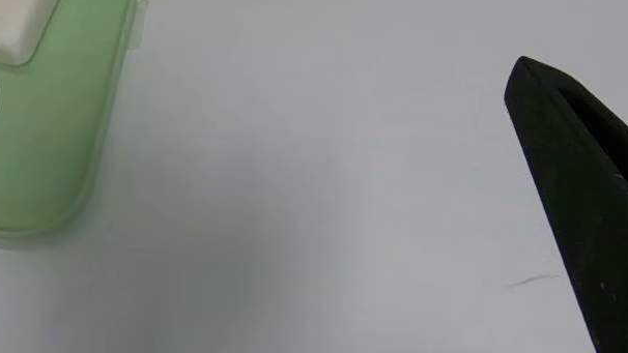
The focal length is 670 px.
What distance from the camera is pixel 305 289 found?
1.000ft

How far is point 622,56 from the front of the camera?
35.3cm

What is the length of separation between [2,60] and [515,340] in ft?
0.883

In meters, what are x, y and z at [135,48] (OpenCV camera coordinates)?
(-0.093, -0.067, 0.337)

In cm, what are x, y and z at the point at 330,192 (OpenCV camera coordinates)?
(0.6, 0.7, 31.9)

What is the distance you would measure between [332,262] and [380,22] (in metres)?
0.127

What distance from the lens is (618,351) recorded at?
0.094 metres

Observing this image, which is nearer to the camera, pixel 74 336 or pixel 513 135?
pixel 74 336

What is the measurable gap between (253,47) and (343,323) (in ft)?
0.462

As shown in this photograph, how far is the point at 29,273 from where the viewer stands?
0.297 metres

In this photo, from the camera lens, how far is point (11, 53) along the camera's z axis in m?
0.308

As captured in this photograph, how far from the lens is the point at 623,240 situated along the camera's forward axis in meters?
0.091

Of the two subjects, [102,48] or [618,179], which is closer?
[618,179]

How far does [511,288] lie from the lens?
312 millimetres

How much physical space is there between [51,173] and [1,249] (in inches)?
1.67

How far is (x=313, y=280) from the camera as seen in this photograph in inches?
12.05

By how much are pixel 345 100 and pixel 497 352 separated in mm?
128

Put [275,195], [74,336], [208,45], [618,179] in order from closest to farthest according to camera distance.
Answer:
[618,179] < [74,336] < [275,195] < [208,45]

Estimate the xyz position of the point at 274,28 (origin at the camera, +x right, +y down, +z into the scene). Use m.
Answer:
(-0.021, -0.077, 0.345)

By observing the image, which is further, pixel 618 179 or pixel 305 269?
pixel 305 269

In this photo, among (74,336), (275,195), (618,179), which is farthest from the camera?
(275,195)

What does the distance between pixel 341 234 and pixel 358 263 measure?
0.014 m

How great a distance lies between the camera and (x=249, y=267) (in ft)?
1.003
